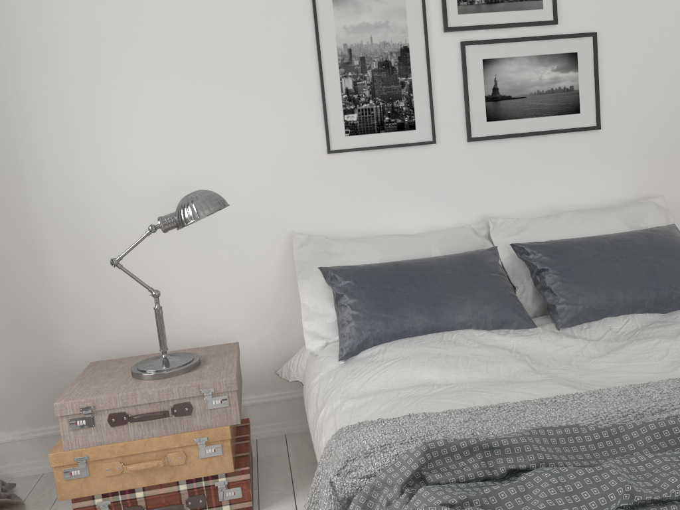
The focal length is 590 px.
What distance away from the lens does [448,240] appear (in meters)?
2.75

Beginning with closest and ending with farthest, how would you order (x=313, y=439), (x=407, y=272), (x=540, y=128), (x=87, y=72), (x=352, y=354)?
(x=313, y=439) → (x=352, y=354) → (x=407, y=272) → (x=87, y=72) → (x=540, y=128)

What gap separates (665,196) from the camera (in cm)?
316

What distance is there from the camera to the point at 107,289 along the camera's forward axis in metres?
2.77

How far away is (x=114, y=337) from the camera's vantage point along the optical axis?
2801mm

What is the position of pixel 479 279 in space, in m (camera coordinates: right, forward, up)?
(0.57, 2.43, -0.10)

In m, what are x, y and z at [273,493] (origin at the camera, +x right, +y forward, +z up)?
(-0.27, 2.41, -0.97)

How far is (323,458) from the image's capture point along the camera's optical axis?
167 cm

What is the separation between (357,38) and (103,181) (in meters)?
1.37

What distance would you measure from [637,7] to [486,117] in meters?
0.98

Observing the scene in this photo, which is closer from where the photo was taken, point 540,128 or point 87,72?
point 87,72

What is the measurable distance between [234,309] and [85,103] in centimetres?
116

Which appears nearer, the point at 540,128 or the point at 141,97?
the point at 141,97

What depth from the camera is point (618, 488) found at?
1.15 metres

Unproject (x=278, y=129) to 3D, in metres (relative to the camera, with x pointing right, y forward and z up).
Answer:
(-0.29, 2.81, 0.60)

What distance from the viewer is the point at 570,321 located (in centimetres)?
238

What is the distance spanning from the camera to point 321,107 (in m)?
2.83

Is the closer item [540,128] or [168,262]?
[168,262]

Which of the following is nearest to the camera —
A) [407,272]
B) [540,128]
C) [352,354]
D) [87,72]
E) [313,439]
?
[313,439]

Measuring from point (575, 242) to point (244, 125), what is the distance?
1605 millimetres

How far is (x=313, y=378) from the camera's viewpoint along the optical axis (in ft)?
7.49

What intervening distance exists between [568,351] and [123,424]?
1.65m

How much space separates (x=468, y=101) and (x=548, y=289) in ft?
3.38
